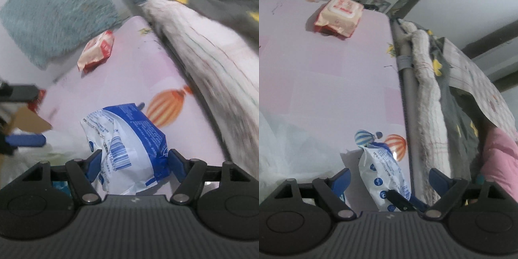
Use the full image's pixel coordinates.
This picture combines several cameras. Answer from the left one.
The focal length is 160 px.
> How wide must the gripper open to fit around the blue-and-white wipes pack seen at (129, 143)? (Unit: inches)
A grasp on the blue-and-white wipes pack seen at (129, 143) requires a jaw opening of about 2.4 in.
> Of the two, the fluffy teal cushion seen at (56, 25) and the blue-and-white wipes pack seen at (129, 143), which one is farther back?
Out of the fluffy teal cushion seen at (56, 25) and the blue-and-white wipes pack seen at (129, 143), the one further from the camera is the fluffy teal cushion.
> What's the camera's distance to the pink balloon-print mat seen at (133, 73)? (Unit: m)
The pink balloon-print mat seen at (133, 73) lies at roughly 0.327 m from the camera.
